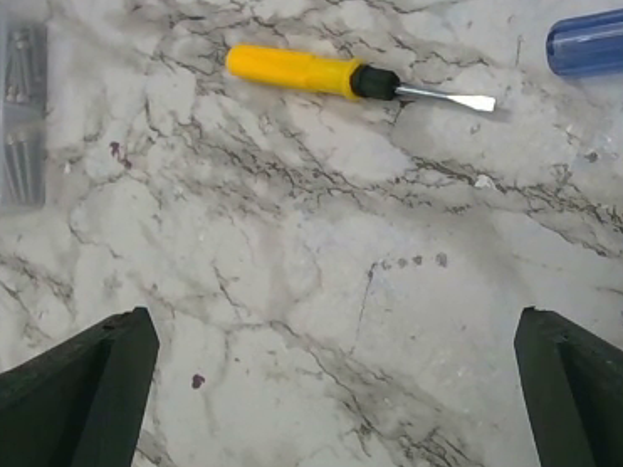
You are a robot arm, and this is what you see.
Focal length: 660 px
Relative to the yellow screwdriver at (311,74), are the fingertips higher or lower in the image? Lower
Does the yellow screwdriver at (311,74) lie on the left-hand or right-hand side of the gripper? Left
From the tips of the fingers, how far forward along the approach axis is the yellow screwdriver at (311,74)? 0.178 m
